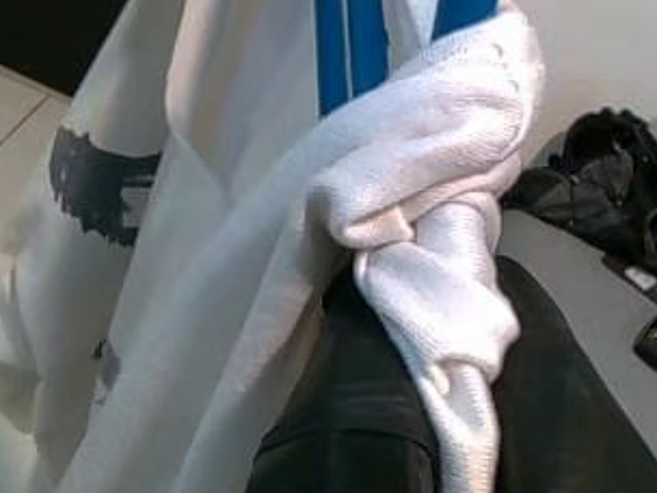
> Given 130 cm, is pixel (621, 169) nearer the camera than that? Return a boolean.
True
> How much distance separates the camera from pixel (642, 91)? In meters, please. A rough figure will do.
1.09 m
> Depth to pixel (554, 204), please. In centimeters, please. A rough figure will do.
104 cm
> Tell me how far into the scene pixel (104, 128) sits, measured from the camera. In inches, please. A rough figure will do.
18 in
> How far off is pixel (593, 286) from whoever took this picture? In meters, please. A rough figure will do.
0.99 m
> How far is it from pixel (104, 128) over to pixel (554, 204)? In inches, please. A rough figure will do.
28 in
